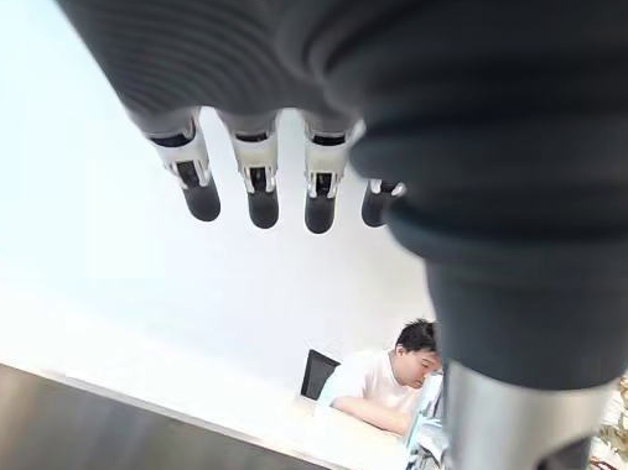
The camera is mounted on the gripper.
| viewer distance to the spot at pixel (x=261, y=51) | 6.9 centimetres |
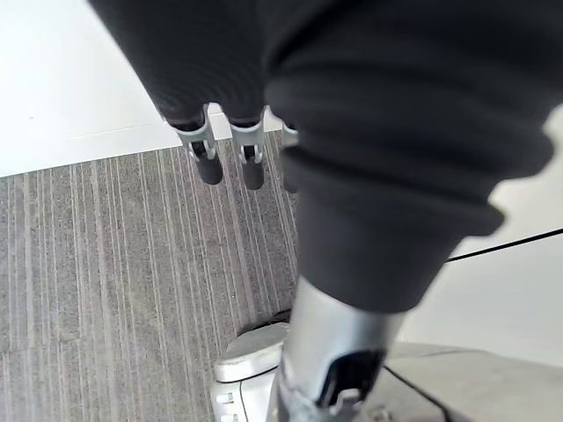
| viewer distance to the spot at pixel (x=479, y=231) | 6.1 centimetres |
